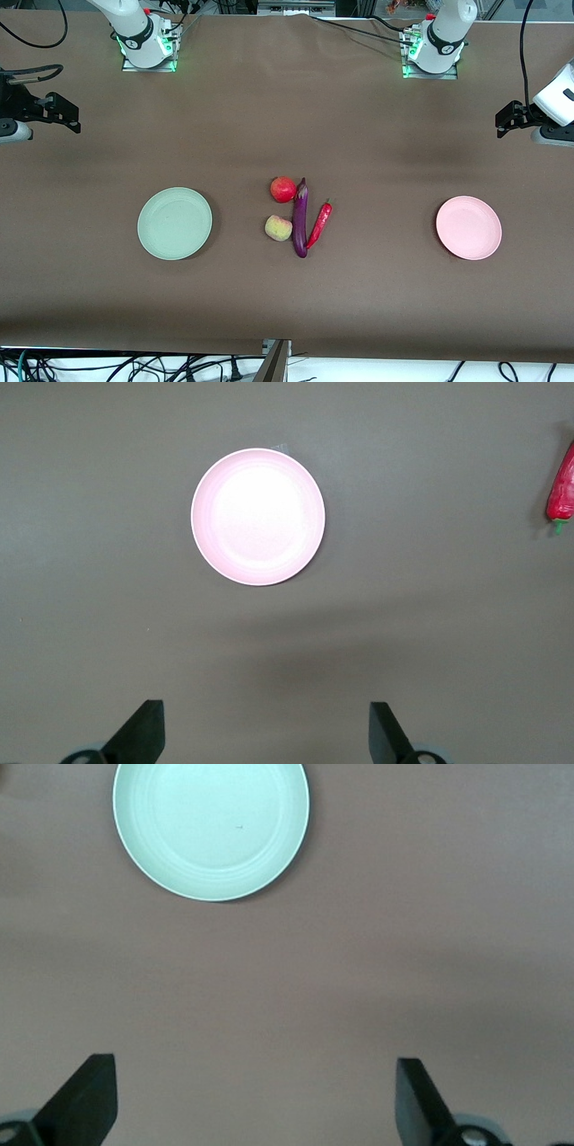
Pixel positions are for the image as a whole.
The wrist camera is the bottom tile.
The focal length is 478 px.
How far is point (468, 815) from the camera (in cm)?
56.6
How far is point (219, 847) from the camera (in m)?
0.572
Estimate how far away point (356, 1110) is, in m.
0.628
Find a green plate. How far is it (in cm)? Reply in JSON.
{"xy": [212, 801], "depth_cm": 56.5}
